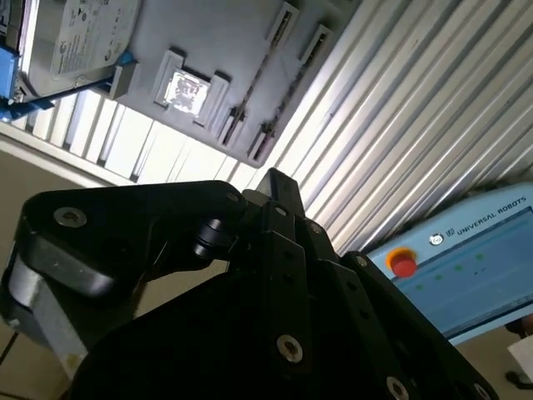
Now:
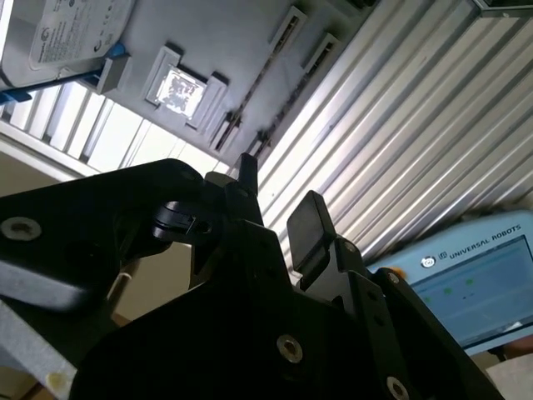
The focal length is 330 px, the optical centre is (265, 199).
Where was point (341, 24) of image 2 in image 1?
[332, 15]
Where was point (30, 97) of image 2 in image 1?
[52, 105]
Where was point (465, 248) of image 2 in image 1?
[472, 224]
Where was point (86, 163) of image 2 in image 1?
[103, 167]
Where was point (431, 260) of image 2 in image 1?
[439, 237]
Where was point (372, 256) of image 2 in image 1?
[382, 237]
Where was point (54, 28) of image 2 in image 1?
[70, 42]
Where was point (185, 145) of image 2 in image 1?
[194, 142]
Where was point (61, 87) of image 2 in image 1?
[77, 95]
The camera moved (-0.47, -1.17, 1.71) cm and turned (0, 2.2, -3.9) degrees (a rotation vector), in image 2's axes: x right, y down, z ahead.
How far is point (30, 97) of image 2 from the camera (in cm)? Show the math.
In image 1: (52, 105)
Lens distortion: small
Corrected for the turn = (52, 105) rotated by (0, -2.2, 3.9) degrees = (41, 88)
Disparity in x = 41 - 30 = 11 px
Pixels from centre = 41 - 265 = -224 px
Depth = (focal length * move right - pixels from centre * move ahead) / disparity = (330 * (-0.47) - (-224) * 1.71) / 11 = (-155.1 - (-383.04)) / 11 = 227.94 / 11 = 20.7 cm
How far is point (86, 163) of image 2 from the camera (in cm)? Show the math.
In image 1: (103, 167)
Lens distortion: small
Corrected for the turn = (103, 167) rotated by (0, -2.2, 3.9) degrees = (90, 155)
Disparity in y = 155 - 163 = -8 px, too small to triangulate
Depth ~ 35.7 cm
